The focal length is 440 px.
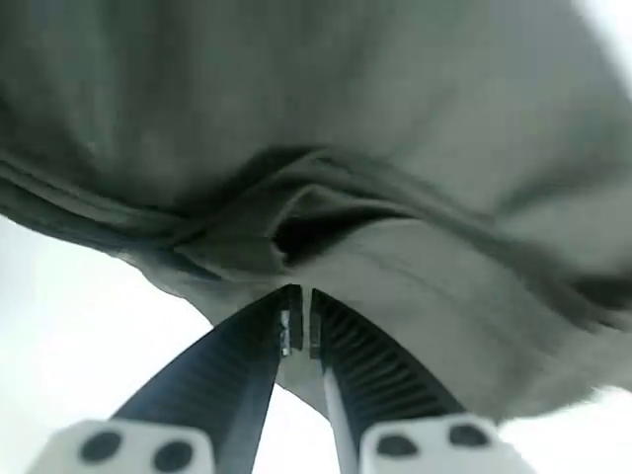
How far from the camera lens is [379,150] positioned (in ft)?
0.417

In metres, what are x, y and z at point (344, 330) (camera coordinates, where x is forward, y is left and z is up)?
(0.114, -0.005, -0.024)

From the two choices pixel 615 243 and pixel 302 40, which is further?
pixel 615 243

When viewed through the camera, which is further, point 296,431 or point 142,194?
point 296,431

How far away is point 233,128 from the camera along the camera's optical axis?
0.414ft

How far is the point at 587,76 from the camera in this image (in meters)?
0.116

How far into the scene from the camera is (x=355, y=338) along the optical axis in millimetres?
110

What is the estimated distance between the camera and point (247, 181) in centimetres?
13.4

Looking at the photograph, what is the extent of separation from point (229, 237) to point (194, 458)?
77 millimetres

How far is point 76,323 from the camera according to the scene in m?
0.155

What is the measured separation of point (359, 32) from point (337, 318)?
7.3 cm

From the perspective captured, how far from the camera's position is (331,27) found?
0.358ft

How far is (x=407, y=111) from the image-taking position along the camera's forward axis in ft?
0.394

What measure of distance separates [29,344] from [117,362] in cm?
3.1

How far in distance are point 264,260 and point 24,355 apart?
98 millimetres

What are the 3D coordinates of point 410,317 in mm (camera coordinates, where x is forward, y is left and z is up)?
(152, -29, -27)

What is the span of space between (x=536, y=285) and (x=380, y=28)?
0.311 feet

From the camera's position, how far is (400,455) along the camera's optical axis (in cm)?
7.2

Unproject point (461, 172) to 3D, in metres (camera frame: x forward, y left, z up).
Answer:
(0.130, -0.039, 0.019)

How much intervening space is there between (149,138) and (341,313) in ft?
0.243

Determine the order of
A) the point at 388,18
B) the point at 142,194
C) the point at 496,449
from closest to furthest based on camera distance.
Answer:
1. the point at 496,449
2. the point at 388,18
3. the point at 142,194

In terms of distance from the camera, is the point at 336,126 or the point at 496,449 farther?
the point at 336,126

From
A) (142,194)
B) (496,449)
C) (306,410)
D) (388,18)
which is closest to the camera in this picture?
(496,449)
